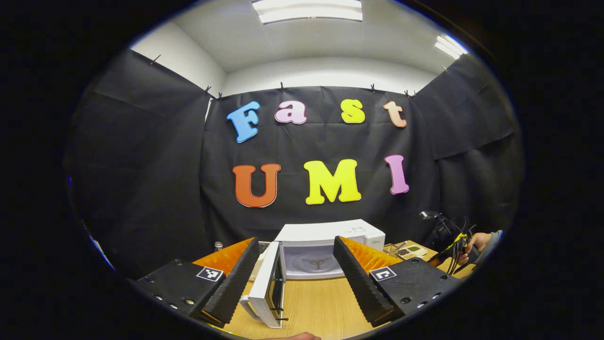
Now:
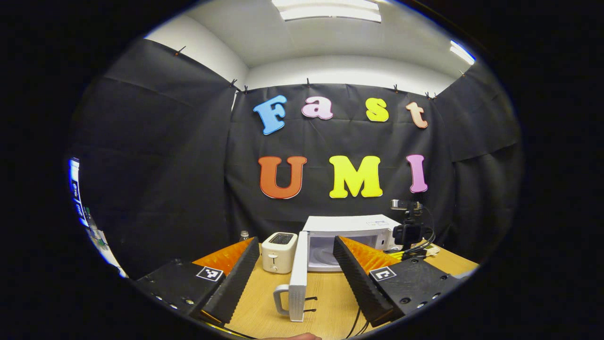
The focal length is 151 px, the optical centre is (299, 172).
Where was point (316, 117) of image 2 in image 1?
[290, 122]
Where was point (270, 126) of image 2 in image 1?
[243, 134]
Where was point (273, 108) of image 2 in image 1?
[246, 115]
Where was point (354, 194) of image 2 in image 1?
[331, 200]
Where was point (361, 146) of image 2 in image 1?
[337, 150]
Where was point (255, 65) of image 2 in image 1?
[233, 70]
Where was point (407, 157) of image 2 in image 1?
[386, 159]
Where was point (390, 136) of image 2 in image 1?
[367, 137]
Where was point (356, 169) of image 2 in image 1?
[332, 173]
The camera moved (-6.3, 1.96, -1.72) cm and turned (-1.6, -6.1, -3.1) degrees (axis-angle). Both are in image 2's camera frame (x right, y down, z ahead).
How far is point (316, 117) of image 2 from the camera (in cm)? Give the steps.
In image 1: (290, 122)
Lens distortion: too large to triangulate
Depth ≈ 102.0 cm
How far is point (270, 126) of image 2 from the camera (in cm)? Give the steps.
In image 1: (243, 134)
Lens distortion: too large to triangulate
Depth ≈ 103.9 cm
